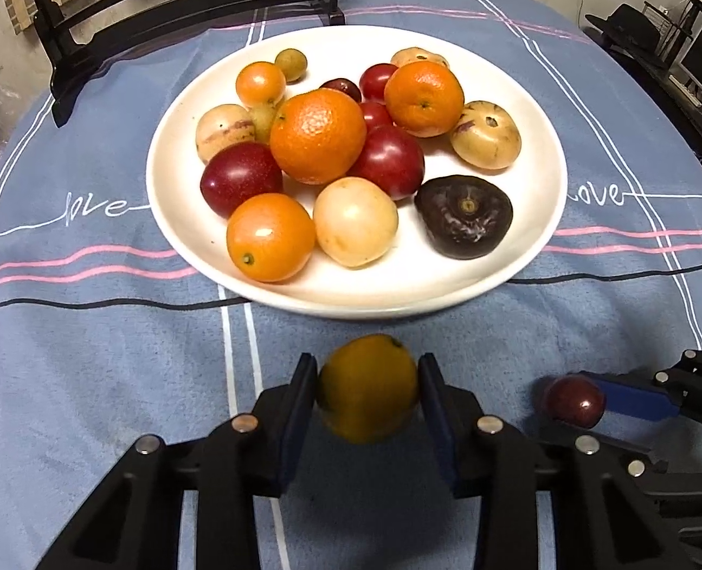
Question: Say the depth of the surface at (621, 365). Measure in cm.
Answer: 14.0 centimetres

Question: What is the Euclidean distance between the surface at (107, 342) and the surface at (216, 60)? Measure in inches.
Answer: 10.7 inches

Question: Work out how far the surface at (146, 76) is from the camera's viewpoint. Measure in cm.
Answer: 24.5 centimetres

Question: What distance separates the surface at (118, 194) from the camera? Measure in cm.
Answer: 18.2 centimetres

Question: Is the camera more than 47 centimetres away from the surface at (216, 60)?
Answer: nope

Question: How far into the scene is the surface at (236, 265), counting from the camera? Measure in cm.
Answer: 12.9 centimetres

